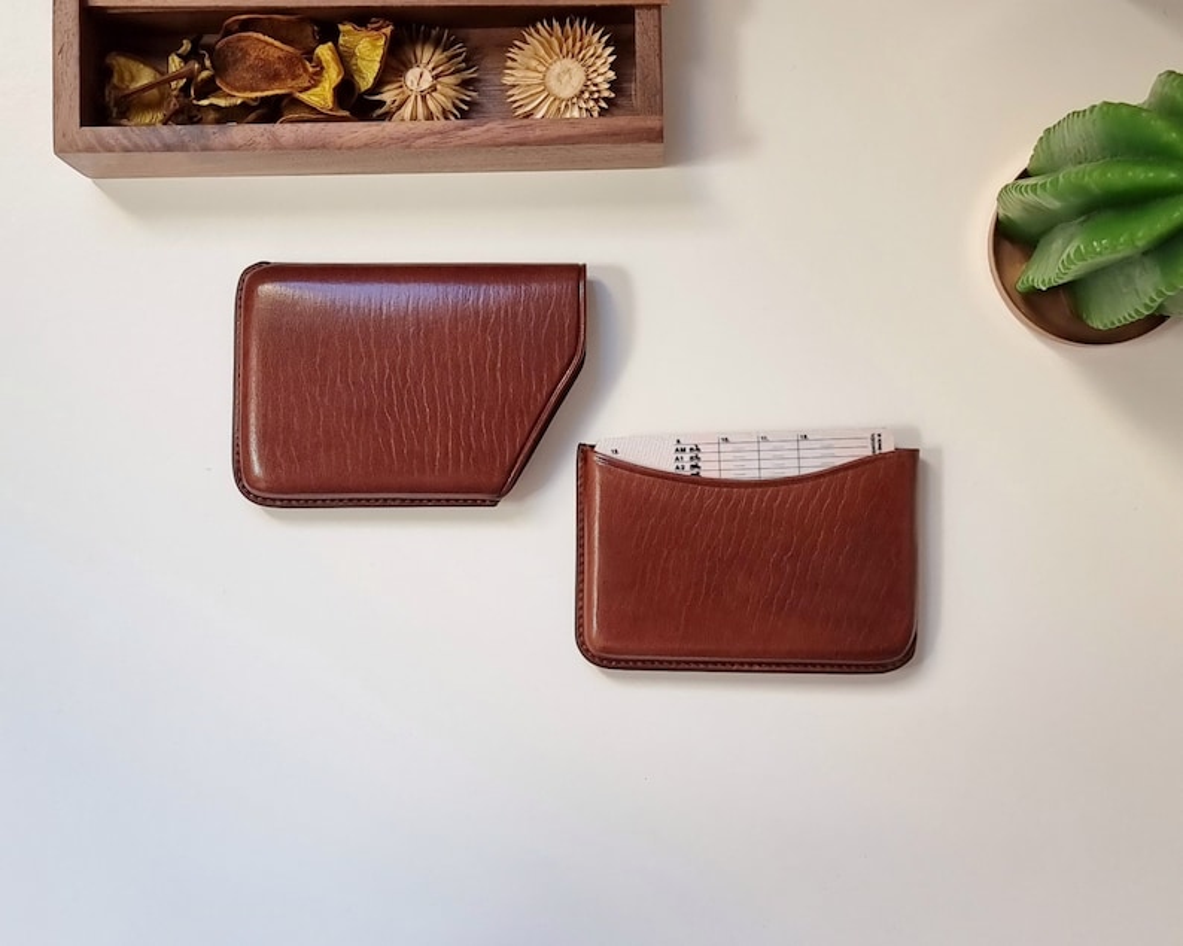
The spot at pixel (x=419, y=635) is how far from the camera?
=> About 41.4 cm from the camera.
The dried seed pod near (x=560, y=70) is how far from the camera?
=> About 39.2 cm from the camera.
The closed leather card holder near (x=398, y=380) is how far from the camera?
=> About 40.0 cm from the camera.
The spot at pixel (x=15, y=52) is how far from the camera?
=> About 41.1 cm from the camera.
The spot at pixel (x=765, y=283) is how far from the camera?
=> About 41.0 cm from the camera.
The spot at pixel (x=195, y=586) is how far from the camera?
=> About 41.6 cm from the camera.
